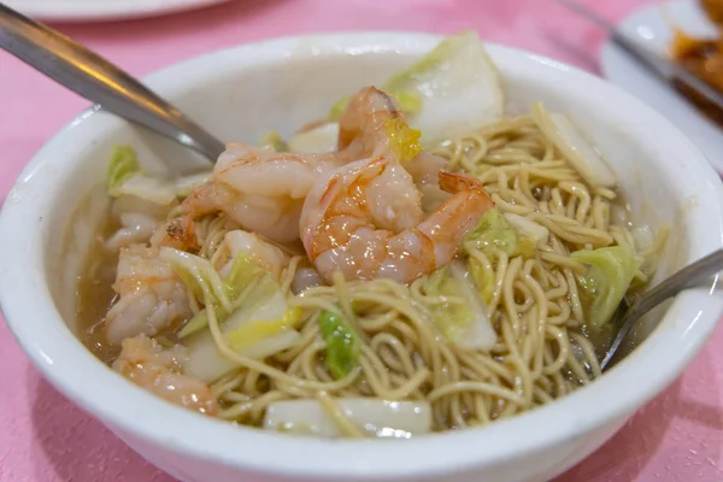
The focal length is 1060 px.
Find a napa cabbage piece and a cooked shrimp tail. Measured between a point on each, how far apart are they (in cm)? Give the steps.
Napa cabbage piece: at (447, 89), depth ≈ 33.2 cm
Cooked shrimp tail: at (386, 223), depth ≈ 27.1 cm
Difference in the image plane ≈ 4.8 cm
Depth difference = 33.2 − 27.1 = 6.1 cm
Straight-line distance = √(difference in the image plane² + depth difference²) = √(4.8² + 6.1²) = 7.8 cm
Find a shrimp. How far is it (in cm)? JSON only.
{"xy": [294, 174], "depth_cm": 27.6}
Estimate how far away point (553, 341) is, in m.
0.274
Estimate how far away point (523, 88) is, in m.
0.333
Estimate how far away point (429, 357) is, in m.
0.259
